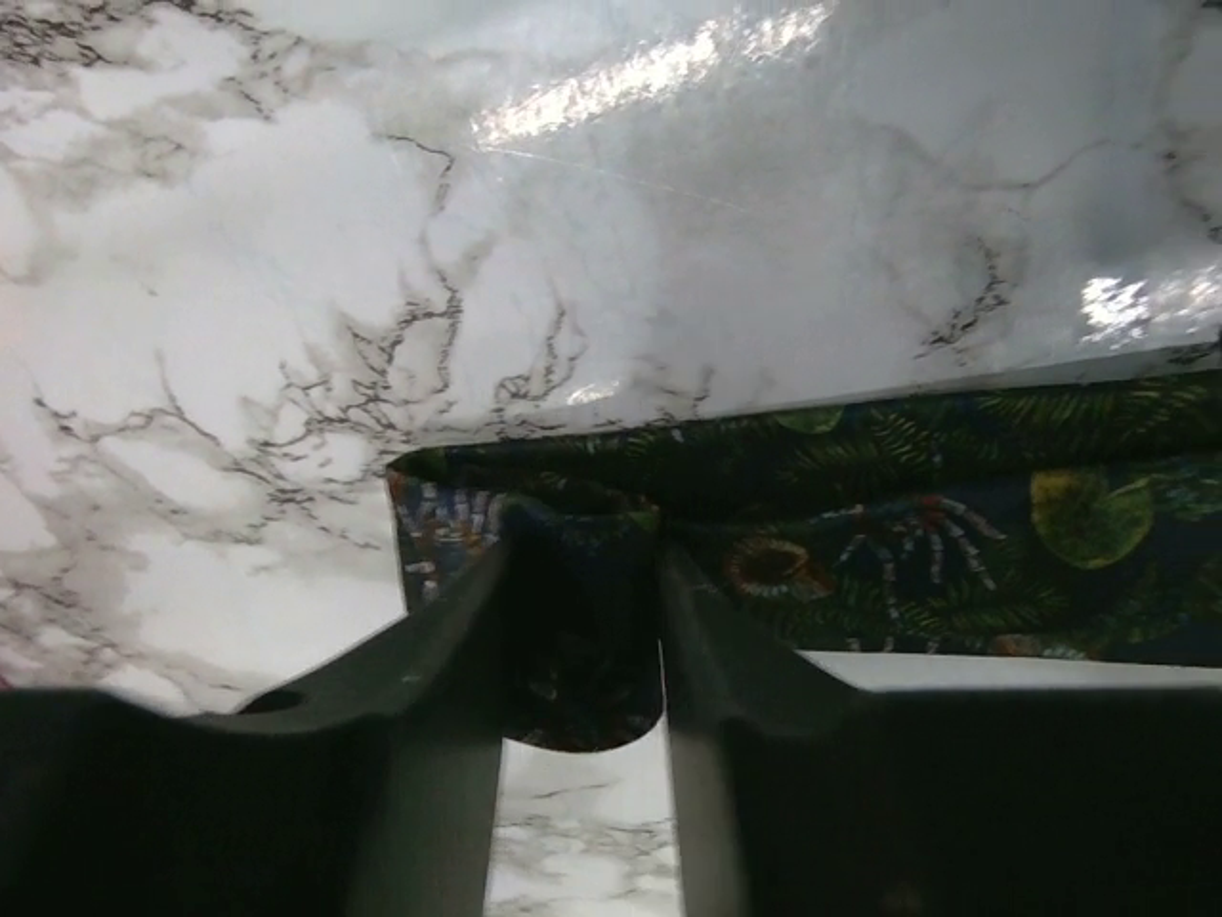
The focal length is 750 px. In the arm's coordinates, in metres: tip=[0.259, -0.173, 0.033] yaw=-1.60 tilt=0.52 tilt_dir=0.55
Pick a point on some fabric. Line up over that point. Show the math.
Fabric: at (1020, 520)
Where the gripper would land: (584, 561)
Error right in the picture ≈ 0.078 m
Error up in the picture ≈ 0.017 m
Picture right, in the arm's axes = (cos(yaw), sin(yaw)) = (cos(-1.60), sin(-1.60)) = (-0.029, -1.000)
Picture up, in the arm's axes = (-sin(yaw), cos(yaw)) = (1.000, -0.029)
Move = error right × picture right + error up × picture up = 0.078 × (-0.029, -1.000) + 0.017 × (1.000, -0.029) = (0.015, -0.078) m
Target = tip + move = (0.259, -0.173) + (0.015, -0.078) = (0.274, -0.251) m
Length of the move = √(0.015² + (-0.078)²) = 0.079 m
Lined up already (within 0.02 m)? 0.079 ≥ 0.02, so no
